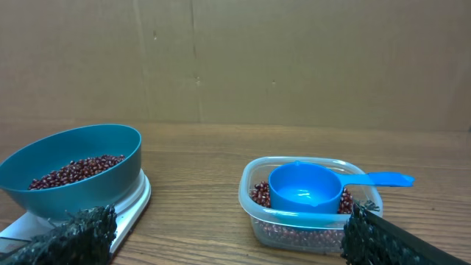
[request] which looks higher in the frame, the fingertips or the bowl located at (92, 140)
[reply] The bowl located at (92, 140) is higher in the frame.
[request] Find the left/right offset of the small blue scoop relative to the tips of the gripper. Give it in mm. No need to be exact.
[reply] Roughly 98 mm to the right for the small blue scoop.
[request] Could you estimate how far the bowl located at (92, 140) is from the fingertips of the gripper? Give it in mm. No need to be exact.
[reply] I'd put it at 379 mm.
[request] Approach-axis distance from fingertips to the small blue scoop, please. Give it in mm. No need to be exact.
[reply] 194 mm in the pointing direction.
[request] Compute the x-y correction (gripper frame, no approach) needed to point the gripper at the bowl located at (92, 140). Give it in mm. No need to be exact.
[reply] To line the gripper up with the bowl located at (92, 140) in its own frame, it should move 236 mm to the left and 106 mm down.
